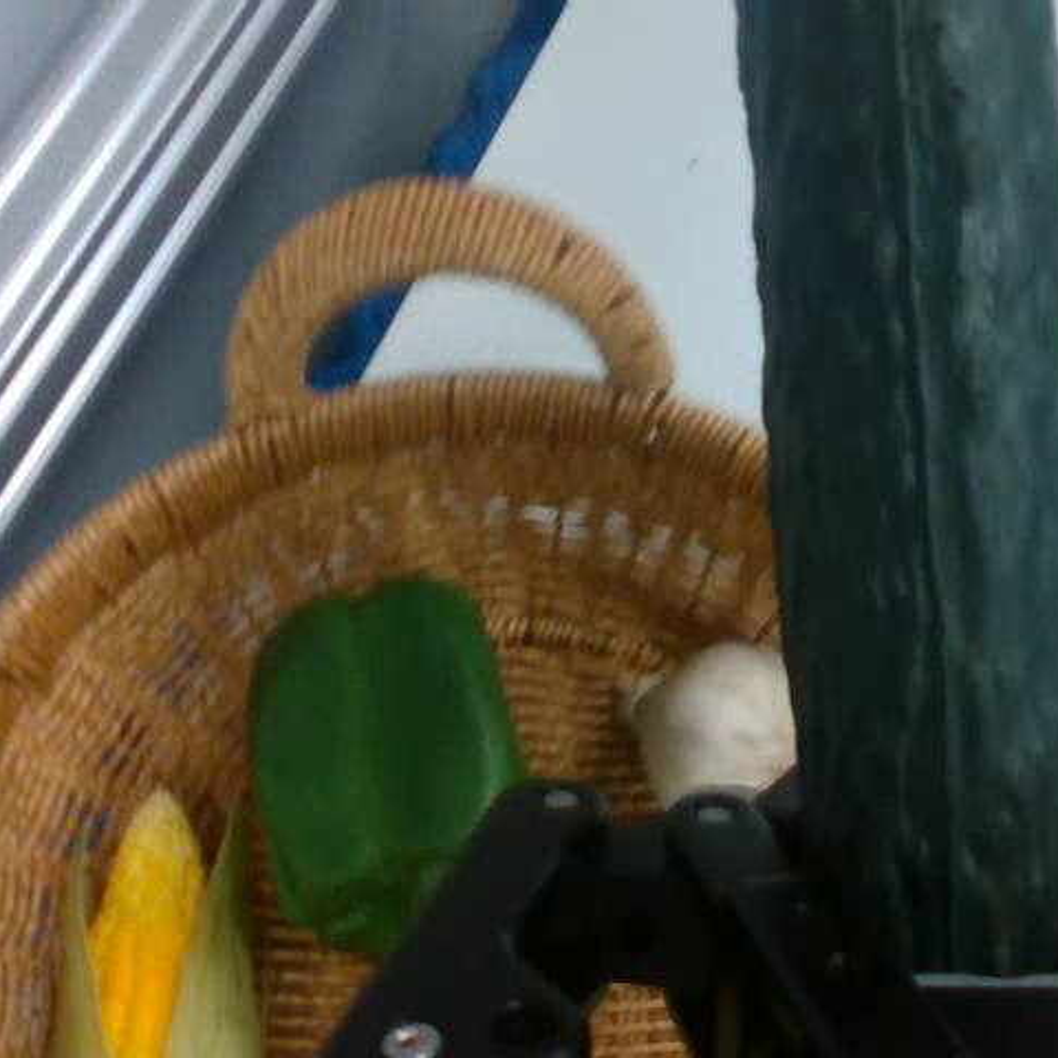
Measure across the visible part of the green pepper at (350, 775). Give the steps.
Real size ≈ 6.4 cm
Edge pixels: (256, 795), (517, 740)
Apparent size = √((517 - 256)² + (795 - 740)²) = 267 px
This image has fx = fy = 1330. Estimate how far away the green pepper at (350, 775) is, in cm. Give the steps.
Depth = focal length × real size / apparent size = 1330 × 6.4 / 267 = 31.9 cm
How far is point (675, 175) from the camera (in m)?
0.460
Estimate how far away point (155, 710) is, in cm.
35.2
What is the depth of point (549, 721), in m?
0.375
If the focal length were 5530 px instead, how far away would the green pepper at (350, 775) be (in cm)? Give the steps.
Depth = focal length × real size / apparent size = 5530 × 6.4 / 267 = 132.6 cm
